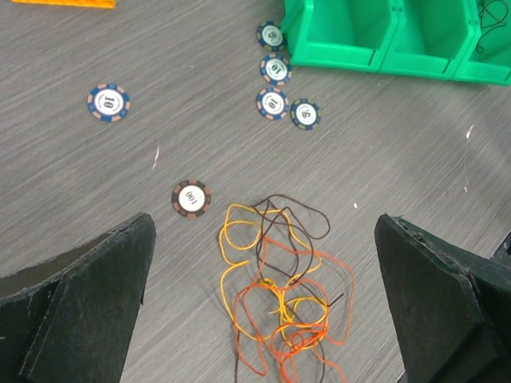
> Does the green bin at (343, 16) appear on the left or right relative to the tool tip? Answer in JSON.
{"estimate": "right"}
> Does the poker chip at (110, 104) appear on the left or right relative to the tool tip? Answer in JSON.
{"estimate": "left"}
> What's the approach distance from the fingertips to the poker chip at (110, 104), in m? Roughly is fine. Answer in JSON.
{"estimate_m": 0.22}
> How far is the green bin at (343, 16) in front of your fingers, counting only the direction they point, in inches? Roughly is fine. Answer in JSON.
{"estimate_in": 16}
